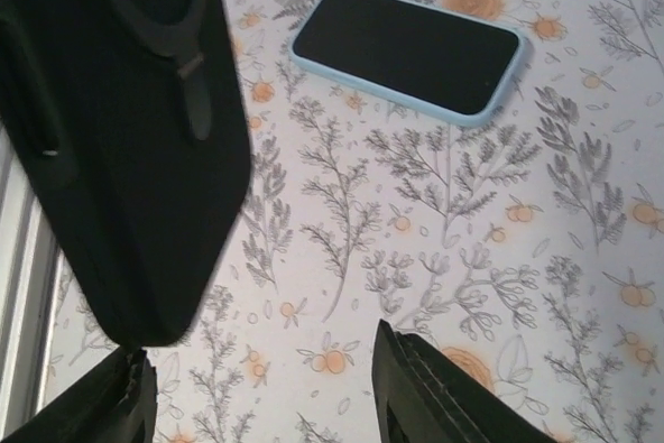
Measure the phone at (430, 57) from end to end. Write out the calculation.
Real size ≈ 15.1 cm
Opposite edges: (310, 14), (510, 86)
Apparent size = √((510 - 310)² + (86 - 14)²) = 213 px
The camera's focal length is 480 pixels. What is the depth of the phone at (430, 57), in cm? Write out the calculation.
Distance = focal length × real size / apparent size = 480 × 15.1 / 213 = 34.0 cm
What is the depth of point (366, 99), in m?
0.339
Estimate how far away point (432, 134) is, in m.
0.316
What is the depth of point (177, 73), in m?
0.087
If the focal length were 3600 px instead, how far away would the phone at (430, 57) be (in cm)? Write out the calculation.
Distance = focal length × real size / apparent size = 3600 × 15.1 / 213 = 255.2 cm
